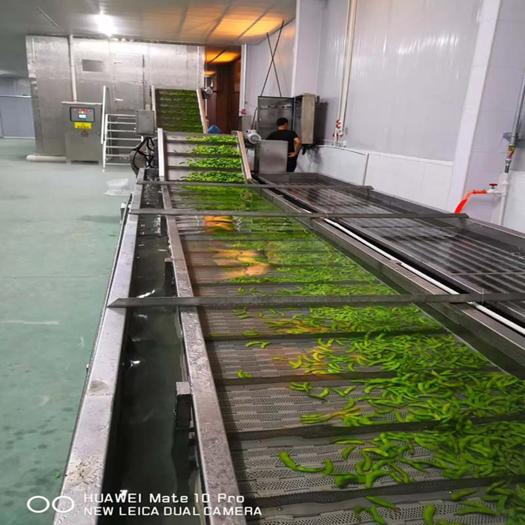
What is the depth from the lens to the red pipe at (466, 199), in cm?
483.6
